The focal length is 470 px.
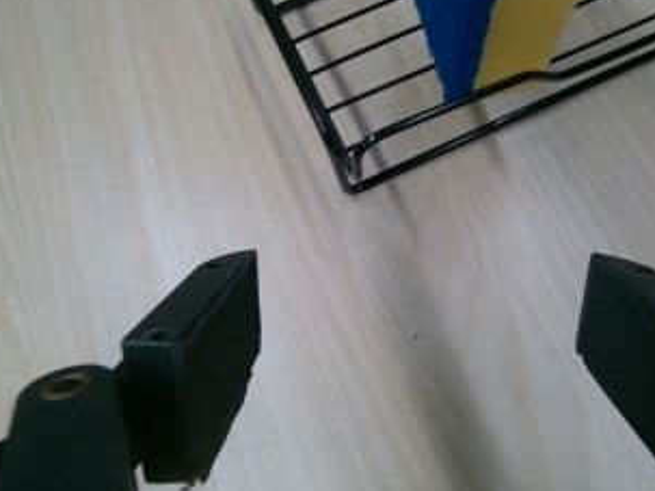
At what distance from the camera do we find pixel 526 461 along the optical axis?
0.151 m

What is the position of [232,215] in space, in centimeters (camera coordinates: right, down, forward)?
(-3.9, -1.3, 20.2)

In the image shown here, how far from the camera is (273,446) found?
16.9cm

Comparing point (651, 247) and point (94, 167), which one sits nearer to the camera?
point (651, 247)

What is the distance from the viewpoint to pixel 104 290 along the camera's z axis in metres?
0.202

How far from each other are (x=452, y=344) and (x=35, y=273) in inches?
6.90

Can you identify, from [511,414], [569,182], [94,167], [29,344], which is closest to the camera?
[511,414]

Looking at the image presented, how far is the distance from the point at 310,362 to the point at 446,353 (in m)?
0.050

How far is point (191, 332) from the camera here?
7.1 centimetres

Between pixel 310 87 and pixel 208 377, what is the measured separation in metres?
0.123

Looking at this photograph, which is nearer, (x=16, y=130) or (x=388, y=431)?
(x=388, y=431)

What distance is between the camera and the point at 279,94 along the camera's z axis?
0.218 m

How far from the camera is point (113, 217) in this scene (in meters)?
0.213

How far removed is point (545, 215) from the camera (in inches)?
6.98

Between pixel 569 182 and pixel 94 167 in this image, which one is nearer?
pixel 569 182

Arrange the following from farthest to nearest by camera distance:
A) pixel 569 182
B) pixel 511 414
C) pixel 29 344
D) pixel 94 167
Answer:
pixel 94 167 → pixel 29 344 → pixel 569 182 → pixel 511 414

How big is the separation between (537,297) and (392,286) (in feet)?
0.178

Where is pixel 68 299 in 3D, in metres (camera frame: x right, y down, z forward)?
(-0.106, 0.022, 0.203)

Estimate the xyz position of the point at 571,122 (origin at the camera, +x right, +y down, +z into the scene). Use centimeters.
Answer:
(10.3, -5.2, 18.8)

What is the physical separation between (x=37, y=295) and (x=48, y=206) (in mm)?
41

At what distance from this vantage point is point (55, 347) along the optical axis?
0.647 feet

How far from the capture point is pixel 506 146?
190mm

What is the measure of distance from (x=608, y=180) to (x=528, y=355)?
0.256 ft
